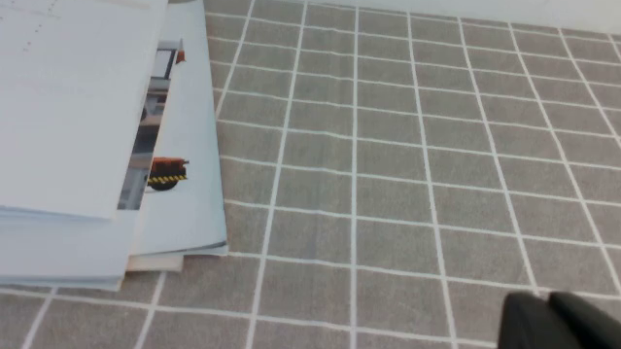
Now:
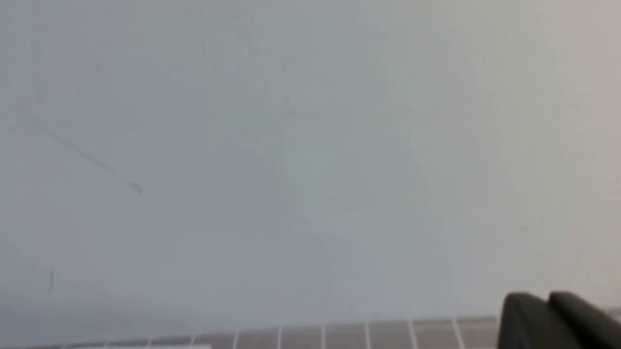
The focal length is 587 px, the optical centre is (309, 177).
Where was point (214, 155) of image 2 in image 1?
out of view
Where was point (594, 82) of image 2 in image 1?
out of view
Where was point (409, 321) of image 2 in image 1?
[406, 14]
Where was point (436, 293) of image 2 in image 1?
out of view
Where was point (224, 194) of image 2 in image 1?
out of view
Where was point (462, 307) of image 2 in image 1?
[470, 7]
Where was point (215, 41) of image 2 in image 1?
out of view
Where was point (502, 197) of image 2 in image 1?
out of view
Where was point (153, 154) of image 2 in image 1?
out of view
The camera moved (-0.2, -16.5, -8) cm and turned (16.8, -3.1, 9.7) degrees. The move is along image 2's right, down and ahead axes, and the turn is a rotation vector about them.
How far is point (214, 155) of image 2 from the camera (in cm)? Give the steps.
Match in image 1: out of view, so can't triangulate
Depth by eye ≈ 56.5 cm
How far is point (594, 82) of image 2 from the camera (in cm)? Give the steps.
Match in image 1: out of view, so can't triangulate
Depth by eye ≈ 53.4 cm
